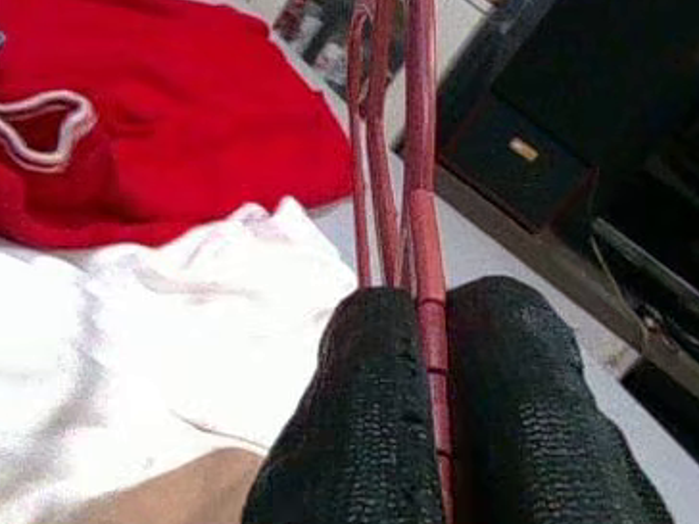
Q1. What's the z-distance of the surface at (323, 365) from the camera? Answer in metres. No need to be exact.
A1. 0.08

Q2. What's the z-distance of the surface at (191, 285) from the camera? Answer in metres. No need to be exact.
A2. 0.35

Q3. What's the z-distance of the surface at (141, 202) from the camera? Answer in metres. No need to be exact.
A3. 0.38

